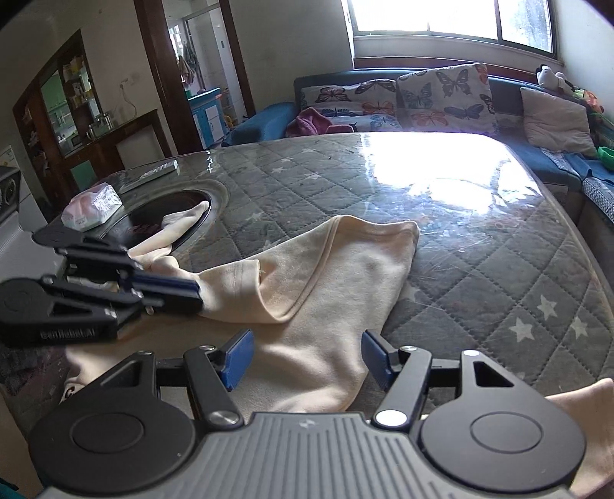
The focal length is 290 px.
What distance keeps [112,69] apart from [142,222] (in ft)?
8.76

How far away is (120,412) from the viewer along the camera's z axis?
50mm

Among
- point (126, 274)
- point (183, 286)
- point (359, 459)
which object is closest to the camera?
point (359, 459)

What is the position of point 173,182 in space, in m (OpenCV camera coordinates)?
(-0.277, -0.173, 0.528)

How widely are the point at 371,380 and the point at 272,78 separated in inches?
82.59

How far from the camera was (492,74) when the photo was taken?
1.40m

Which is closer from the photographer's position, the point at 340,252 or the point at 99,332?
the point at 99,332

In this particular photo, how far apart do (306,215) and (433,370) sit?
0.27 metres

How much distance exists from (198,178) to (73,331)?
44.8cm

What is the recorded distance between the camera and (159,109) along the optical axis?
2.00 meters

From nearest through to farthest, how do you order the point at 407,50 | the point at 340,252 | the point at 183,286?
the point at 183,286, the point at 340,252, the point at 407,50

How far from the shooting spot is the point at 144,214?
442 mm

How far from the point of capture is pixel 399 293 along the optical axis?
21.3cm

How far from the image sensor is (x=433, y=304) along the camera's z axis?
0.666 ft

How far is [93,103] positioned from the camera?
212.8 cm

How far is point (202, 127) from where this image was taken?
2.81m

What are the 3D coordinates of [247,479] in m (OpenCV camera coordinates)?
(-0.010, 0.037, 0.038)

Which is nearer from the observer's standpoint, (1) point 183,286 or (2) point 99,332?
(2) point 99,332

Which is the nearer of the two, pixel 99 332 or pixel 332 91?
pixel 99 332

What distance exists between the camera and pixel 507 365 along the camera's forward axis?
14.9cm

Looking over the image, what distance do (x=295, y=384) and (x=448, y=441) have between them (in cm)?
13.6

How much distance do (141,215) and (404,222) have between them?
43.2cm

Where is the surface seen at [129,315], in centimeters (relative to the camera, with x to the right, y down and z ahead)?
(-10.3, 2.9, 14.1)
